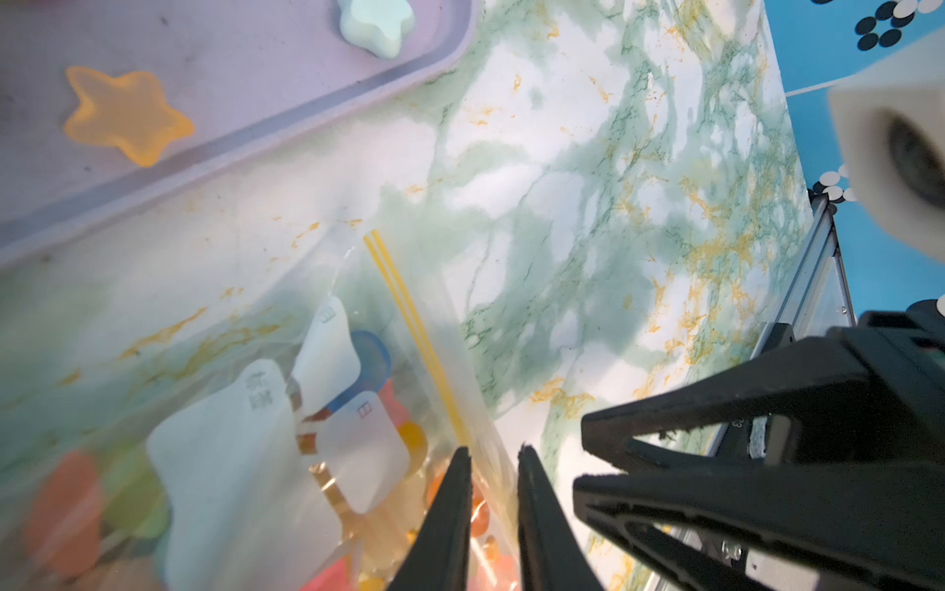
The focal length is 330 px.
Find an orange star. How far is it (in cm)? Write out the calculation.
Position in the image: (123, 115)
Opposite edges: (126, 155), (132, 72)
Span in pixels = sqrt((132 - 126)^2 + (155 - 72)^2) = 83 px
Physical span ≈ 1.9 cm
Distance = focal length * physical span / span in pixels = 330 * 1.9 / 83 = 7.6 cm
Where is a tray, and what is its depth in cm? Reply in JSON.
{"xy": [257, 68], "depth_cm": 9.6}
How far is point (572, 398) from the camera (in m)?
0.164
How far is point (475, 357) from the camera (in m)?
0.136
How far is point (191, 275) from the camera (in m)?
0.089
